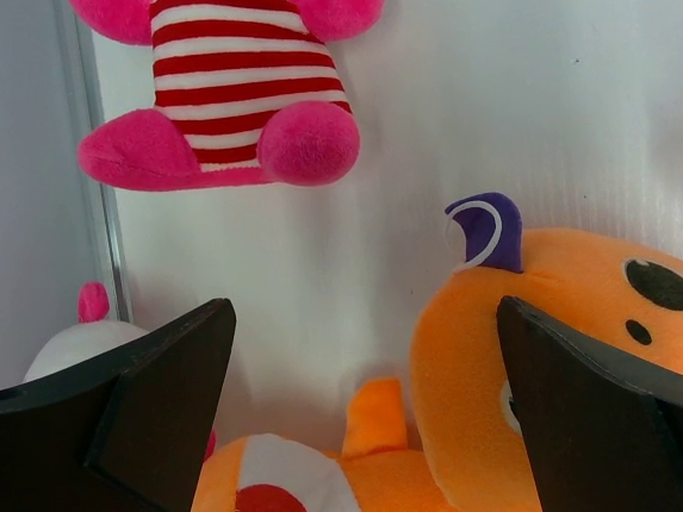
Find the distance between the surface at (480, 444) and the surface at (162, 475). (in mm) A rough figure will do.

89

Camera-to-surface at (382, 222) range? (in mm) A rough figure will do.

237

Give the range difference of the surface at (452, 172) relative to the surface at (480, 444). (in mm) A rough figure will do.

84

The surface at (292, 324) is how far from the surface at (242, 300)? (in mm) A rough figure will do.

34

How far does the camera sit from the surface at (242, 300)? (in mm) A rough figure will do.

273

